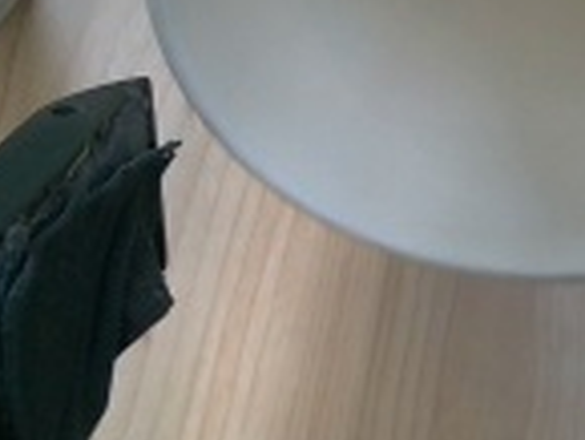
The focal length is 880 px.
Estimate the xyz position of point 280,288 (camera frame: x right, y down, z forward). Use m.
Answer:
(-0.002, 0.015, 0.205)

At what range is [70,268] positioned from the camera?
0.080 meters

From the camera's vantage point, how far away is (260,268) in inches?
8.11

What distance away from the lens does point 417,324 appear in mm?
204

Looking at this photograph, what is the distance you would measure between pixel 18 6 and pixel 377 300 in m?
0.114

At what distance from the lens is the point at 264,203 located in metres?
0.211

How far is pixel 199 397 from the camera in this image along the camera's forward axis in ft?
0.645

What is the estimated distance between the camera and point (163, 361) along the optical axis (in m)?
0.198

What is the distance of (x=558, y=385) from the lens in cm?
20.2

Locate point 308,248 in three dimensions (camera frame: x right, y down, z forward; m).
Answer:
(0.004, 0.006, 0.208)

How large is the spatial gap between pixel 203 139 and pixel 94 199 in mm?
134

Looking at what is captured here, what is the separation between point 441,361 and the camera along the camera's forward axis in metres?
0.202

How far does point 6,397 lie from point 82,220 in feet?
0.052

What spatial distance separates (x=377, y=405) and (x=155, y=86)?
0.093 metres

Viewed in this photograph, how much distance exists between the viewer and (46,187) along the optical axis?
7.8cm

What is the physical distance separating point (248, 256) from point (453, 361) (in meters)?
0.053

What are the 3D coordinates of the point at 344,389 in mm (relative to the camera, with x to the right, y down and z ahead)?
(12, 37, 199)
